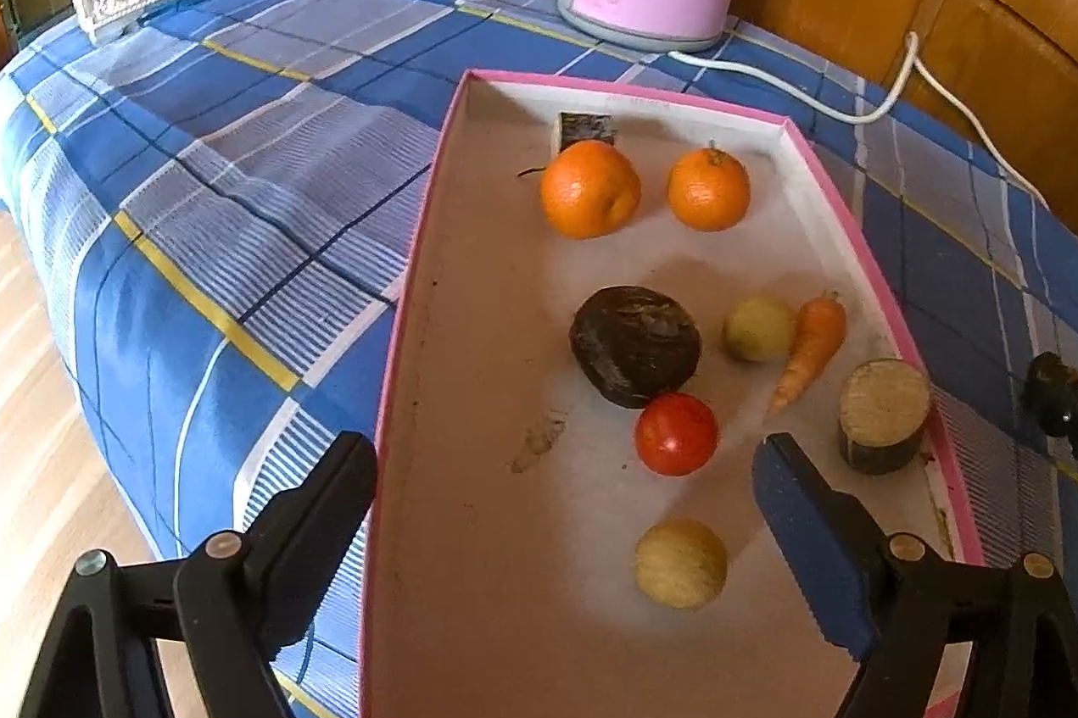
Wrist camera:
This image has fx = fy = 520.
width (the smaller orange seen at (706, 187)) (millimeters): 37
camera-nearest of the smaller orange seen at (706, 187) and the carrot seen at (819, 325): carrot
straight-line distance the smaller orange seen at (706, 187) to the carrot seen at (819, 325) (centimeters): 8
